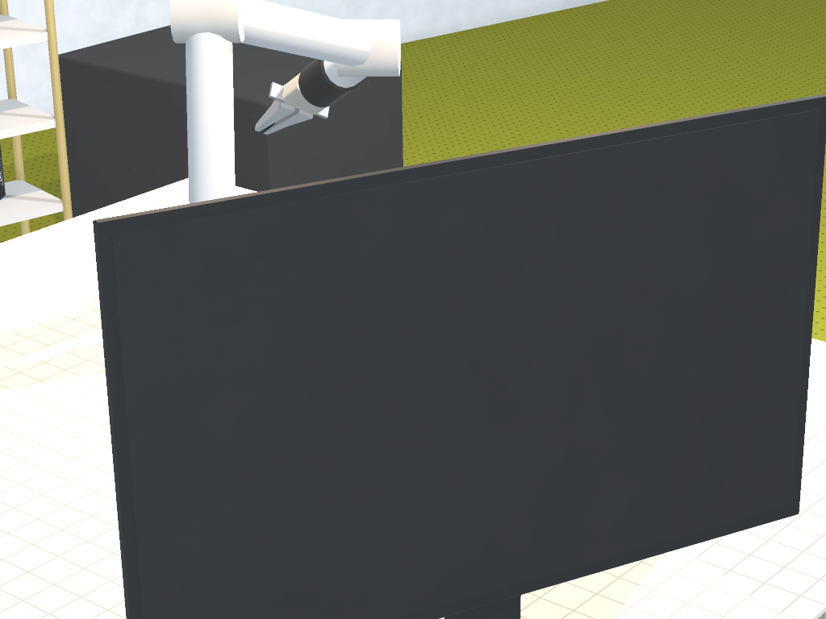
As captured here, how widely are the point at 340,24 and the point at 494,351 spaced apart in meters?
1.012

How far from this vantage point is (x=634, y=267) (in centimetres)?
138.8

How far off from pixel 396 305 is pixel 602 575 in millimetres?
491

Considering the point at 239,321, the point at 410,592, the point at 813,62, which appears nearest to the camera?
the point at 239,321

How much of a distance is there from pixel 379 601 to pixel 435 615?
54mm

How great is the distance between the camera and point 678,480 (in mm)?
1481

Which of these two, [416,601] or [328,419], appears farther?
[416,601]

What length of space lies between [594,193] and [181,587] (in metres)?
0.407

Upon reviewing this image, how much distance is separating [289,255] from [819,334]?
2.653 meters

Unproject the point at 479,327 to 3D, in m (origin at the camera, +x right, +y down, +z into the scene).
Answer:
(0.048, 0.013, 1.340)

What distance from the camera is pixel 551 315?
136.7 cm

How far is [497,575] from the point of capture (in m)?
1.425

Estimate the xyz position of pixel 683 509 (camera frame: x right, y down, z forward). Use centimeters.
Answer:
(21.7, 16.1, 149.4)

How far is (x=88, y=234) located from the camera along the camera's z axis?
8.370ft

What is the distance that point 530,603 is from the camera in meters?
1.643

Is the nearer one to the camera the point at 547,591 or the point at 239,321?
the point at 239,321

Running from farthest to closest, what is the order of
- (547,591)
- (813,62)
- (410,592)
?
1. (813,62)
2. (547,591)
3. (410,592)

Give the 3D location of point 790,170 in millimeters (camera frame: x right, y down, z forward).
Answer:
(289, -107, 1427)

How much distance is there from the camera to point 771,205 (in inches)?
56.31

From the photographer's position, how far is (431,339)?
1.324m

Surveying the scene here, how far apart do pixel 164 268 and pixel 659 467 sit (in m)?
0.465

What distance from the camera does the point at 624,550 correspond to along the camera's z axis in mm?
1479
